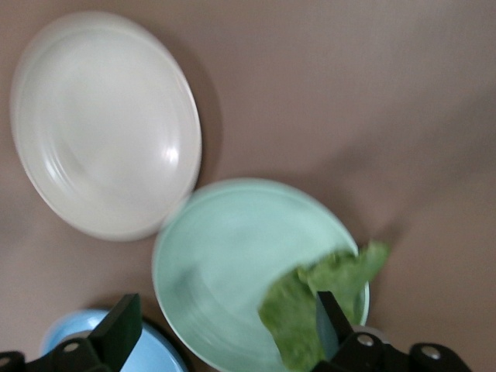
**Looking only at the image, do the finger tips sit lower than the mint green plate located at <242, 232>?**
yes

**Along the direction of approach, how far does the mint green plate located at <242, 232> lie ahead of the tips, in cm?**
12.6cm

